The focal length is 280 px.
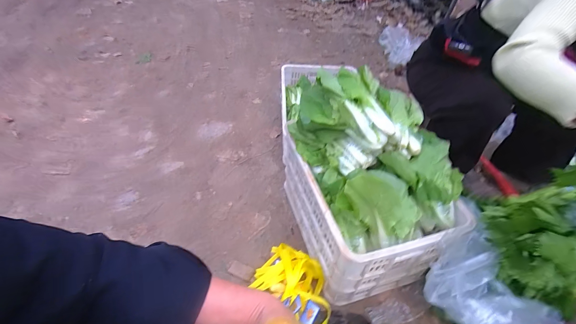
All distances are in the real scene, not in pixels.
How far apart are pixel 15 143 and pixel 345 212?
4.745ft

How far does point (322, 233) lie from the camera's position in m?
0.78

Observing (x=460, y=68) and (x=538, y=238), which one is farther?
(x=460, y=68)

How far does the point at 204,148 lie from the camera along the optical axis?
126.0 centimetres

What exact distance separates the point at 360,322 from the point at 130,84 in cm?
163.6

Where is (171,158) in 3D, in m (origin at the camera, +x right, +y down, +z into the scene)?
(-0.500, -0.014, 1.213)

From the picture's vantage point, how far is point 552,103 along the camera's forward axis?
1.702 ft

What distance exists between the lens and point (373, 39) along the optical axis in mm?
2312

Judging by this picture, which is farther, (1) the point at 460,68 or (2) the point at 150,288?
(1) the point at 460,68

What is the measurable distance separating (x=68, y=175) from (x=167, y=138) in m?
0.40

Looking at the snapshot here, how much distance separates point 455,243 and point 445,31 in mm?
651

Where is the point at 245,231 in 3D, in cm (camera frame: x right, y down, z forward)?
(-15.0, 24.6, 99.1)

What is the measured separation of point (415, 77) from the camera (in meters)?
1.02

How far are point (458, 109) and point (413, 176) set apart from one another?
31.5 cm

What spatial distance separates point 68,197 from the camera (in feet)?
3.45

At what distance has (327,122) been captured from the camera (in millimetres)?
739

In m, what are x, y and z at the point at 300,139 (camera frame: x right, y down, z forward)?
(0.037, -0.068, 0.845)

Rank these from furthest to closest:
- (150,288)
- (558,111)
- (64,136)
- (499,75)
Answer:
(64,136), (499,75), (558,111), (150,288)

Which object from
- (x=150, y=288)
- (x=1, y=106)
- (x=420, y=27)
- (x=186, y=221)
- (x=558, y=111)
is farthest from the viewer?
(x=420, y=27)

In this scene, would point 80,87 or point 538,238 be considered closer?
point 538,238

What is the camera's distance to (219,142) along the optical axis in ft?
4.21

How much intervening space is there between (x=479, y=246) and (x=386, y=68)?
1565 mm

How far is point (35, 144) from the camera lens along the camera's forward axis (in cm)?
123.0
